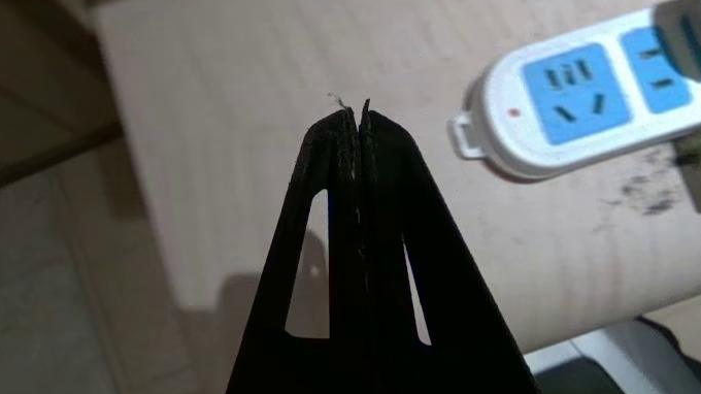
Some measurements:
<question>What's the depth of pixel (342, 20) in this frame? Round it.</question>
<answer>About 12 inches</answer>
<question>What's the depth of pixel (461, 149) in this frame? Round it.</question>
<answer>About 12 inches</answer>
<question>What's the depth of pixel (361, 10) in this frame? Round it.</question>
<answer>About 12 inches</answer>
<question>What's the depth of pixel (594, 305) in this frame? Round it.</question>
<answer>About 12 inches</answer>
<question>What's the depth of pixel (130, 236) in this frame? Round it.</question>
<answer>About 39 inches</answer>
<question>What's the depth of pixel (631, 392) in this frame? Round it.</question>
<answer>About 32 inches</answer>
